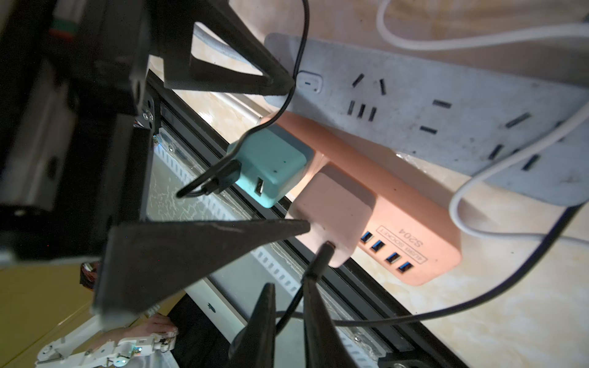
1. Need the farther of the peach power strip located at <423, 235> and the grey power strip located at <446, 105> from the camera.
It's the peach power strip.
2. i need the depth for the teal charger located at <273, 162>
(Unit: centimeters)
The camera is 12.4cm from the teal charger located at <273, 162>.
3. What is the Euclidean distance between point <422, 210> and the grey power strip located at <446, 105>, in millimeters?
64mm
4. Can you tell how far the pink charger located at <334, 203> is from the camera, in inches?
It's 4.7in away.
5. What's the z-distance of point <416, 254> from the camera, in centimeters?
About 13.9cm.
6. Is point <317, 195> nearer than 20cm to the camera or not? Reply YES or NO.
YES
